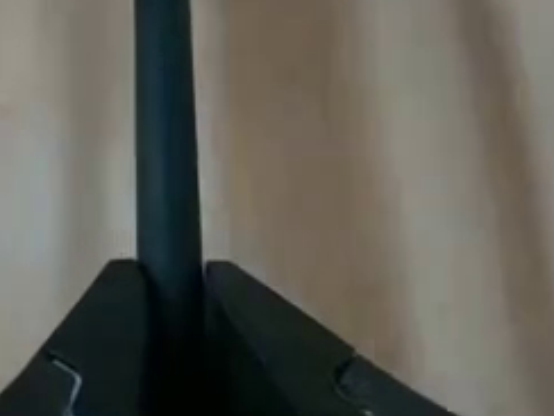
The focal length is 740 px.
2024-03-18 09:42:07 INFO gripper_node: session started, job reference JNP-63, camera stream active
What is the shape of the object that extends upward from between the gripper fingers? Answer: Long, straight and rod-like
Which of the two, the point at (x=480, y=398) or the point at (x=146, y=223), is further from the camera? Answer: point at (x=480, y=398)
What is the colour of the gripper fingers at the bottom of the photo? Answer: Black
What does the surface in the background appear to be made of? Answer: The surface in the background appears to be made of wood.
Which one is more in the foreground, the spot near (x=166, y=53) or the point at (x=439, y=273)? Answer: spot near (x=166, y=53)
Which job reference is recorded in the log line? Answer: The job reference recorded in the log line is JNP-63.
